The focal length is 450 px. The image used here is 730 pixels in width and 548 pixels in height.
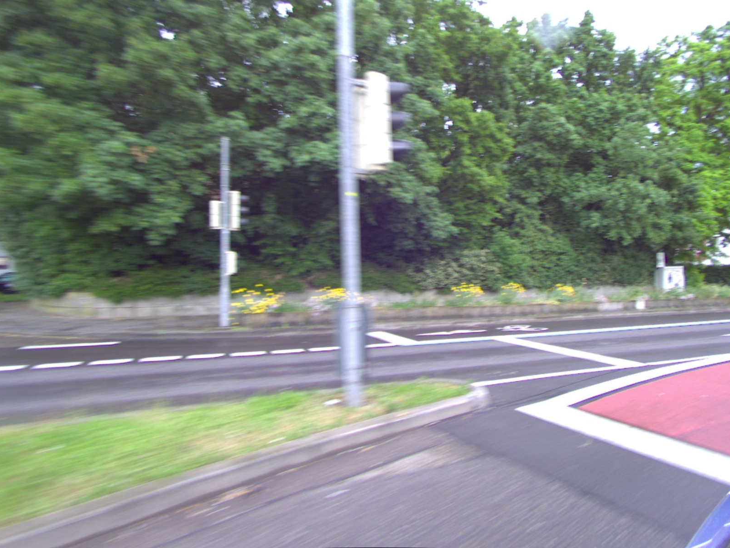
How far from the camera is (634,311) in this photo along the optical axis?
15008 millimetres

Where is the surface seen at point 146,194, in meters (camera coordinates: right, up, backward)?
(-4.98, 1.74, -10.49)

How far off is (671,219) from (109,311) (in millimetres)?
21212

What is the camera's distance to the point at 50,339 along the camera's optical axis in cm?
933

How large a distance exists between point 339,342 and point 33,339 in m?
6.05

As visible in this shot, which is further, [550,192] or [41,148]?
[550,192]

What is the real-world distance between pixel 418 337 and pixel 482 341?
136cm

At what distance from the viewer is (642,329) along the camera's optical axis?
11.3 metres

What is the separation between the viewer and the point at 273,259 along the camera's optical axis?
47.6 ft

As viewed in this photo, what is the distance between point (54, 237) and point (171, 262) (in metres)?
2.96

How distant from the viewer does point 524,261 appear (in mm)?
18072

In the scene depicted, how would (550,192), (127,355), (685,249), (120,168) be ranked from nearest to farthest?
1. (127,355)
2. (120,168)
3. (550,192)
4. (685,249)

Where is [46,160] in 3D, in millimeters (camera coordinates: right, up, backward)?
(-6896, 2364, -10051)

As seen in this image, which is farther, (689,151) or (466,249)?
(689,151)

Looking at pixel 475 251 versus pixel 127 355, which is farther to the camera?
pixel 475 251

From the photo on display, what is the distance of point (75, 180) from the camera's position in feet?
29.9

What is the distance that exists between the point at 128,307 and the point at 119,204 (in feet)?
8.81

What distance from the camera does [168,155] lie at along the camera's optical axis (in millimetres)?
10303

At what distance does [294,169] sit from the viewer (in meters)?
12.1

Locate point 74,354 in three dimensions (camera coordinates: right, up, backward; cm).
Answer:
(-487, -129, -778)

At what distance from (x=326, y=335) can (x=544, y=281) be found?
12.5 metres

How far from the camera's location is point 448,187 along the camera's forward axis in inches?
777

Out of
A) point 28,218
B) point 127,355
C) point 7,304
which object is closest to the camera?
point 127,355
